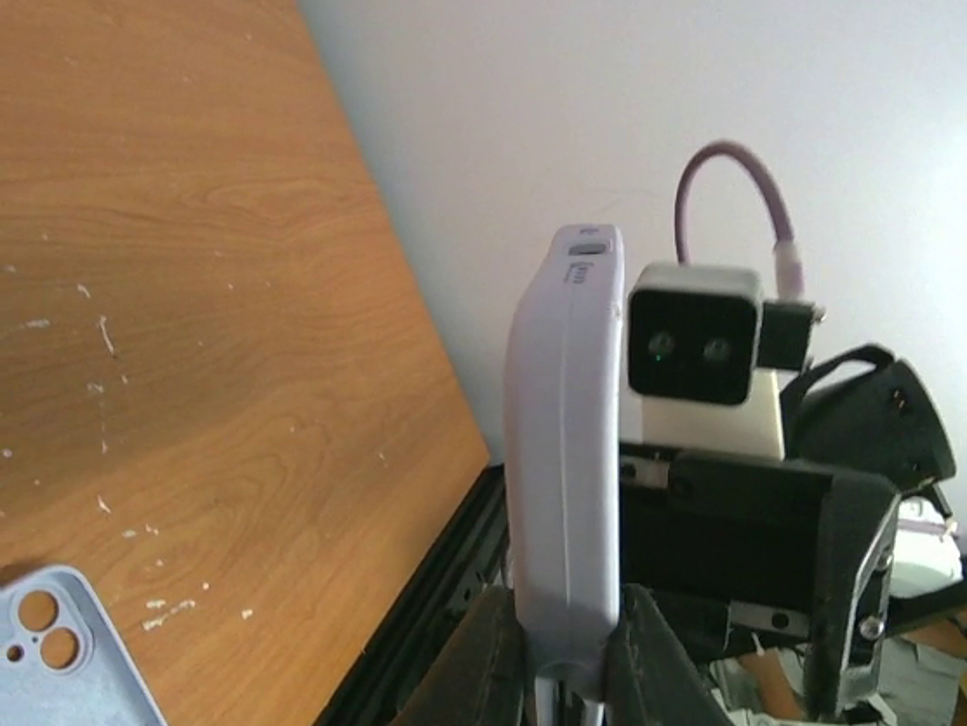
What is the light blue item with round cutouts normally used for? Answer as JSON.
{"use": "protecting a phone"}
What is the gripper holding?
A long, pale, white or lilac plastic object
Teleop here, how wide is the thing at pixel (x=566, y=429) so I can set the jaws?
I'd say 1.2 cm.
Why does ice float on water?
Ice floats because water expands as it freezes, making ice less dense than liquid water.
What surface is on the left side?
A scuffed wood-grain tabletop
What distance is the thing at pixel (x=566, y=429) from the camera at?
The thing at pixel (x=566, y=429) sits about 6.9 cm away.
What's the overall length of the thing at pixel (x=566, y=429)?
Approximately 5.3 cm.
